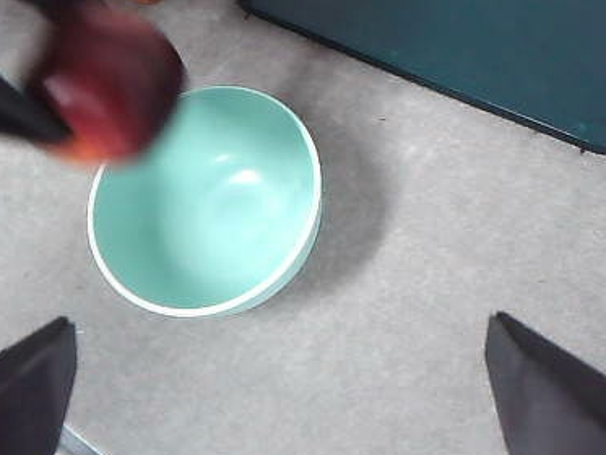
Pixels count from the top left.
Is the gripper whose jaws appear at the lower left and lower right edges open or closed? The gripper is open, as its jaws are spread well apart.
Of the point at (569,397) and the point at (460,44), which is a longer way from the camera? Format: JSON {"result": "point at (460,44)"}
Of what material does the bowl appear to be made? The bowl appears to be made of a smooth, glossy material such as plastic.
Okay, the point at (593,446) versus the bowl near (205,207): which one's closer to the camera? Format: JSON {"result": "point at (593,446)"}
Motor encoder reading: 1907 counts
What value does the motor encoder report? The motor encoder reports 1907 counts.
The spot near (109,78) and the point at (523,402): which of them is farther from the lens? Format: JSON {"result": "spot near (109,78)"}
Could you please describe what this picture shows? The picture shows a mint-green bowl with a pale rim on a grey surface, a blurred, rounded red object at the upper left, a dark teal object at the upper right, and two dark gripper jaws at the lower edges.
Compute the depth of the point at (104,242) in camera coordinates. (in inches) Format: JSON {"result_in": 14.0}
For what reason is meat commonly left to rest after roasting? Meat is commonly rested so that it retains more of its juices when it is carved.
